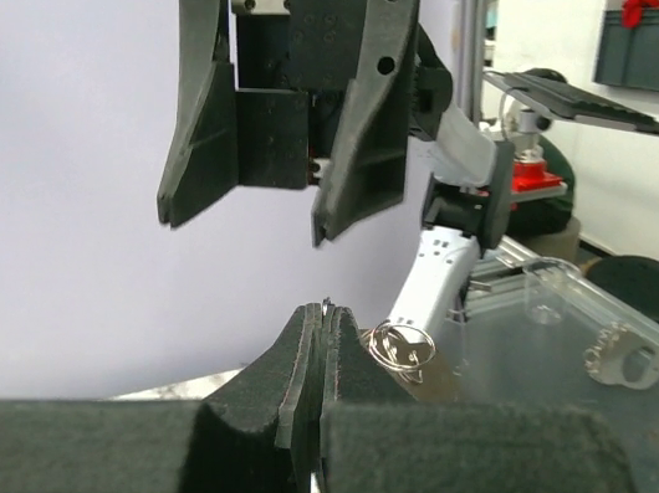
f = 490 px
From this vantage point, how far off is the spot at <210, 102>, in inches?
8.4 inches.
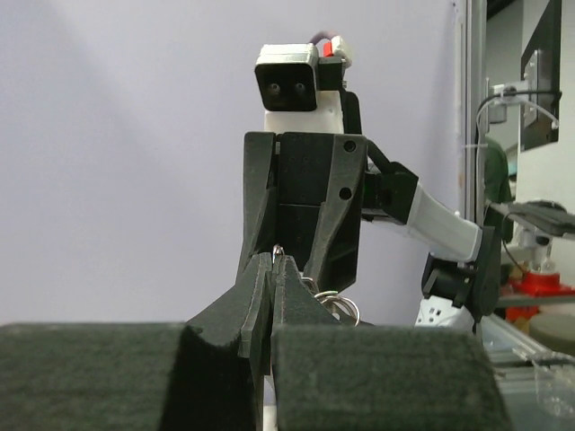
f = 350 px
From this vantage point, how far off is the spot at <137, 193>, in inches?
27.7 inches.
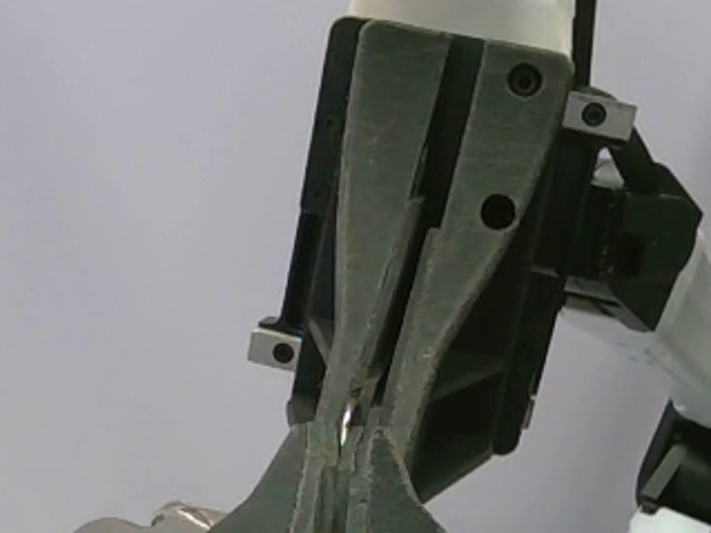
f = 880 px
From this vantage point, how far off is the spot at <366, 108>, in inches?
8.0 inches.
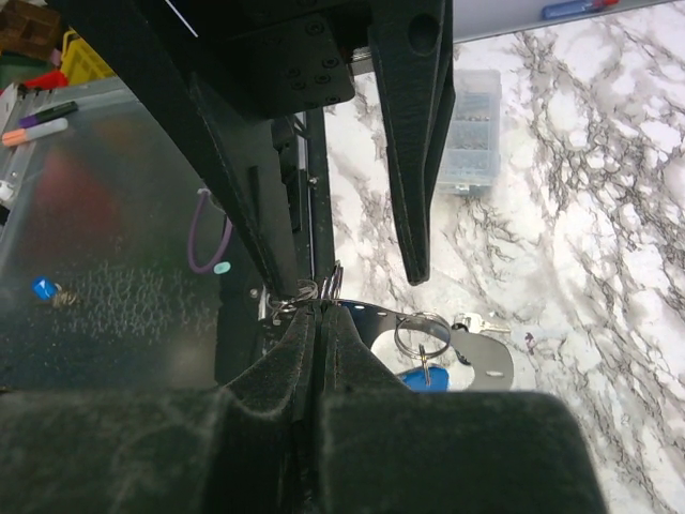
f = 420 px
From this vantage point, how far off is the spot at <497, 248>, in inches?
20.3 inches.
